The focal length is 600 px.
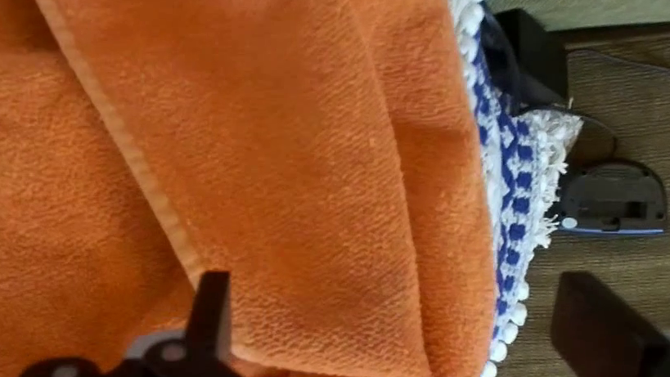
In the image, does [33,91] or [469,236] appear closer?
[33,91]

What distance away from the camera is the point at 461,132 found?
0.816 ft

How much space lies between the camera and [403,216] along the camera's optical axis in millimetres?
209

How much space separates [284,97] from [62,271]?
0.098 m

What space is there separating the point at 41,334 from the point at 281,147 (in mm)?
105

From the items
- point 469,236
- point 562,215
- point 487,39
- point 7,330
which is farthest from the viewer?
point 562,215

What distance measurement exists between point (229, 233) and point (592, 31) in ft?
1.605

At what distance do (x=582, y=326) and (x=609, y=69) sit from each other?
491mm

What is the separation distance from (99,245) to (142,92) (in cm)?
5.6

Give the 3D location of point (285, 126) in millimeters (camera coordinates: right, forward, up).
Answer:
(-17, 211, 22)

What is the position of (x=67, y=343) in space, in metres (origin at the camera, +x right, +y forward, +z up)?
(-0.092, 0.197, -0.054)

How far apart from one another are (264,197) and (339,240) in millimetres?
30

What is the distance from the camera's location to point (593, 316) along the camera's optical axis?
0.472 ft

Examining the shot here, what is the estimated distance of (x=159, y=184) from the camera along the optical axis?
0.193 meters

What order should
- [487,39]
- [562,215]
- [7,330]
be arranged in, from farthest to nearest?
[562,215], [487,39], [7,330]

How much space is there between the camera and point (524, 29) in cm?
45.9

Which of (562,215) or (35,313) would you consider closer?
(35,313)

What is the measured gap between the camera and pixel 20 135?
7.69 inches

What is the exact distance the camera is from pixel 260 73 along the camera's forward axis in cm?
21.4

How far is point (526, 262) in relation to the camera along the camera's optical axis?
0.542 metres

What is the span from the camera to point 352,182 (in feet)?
0.666

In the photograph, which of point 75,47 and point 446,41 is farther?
point 446,41

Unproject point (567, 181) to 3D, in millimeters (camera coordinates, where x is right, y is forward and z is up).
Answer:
(207, 565, 6)
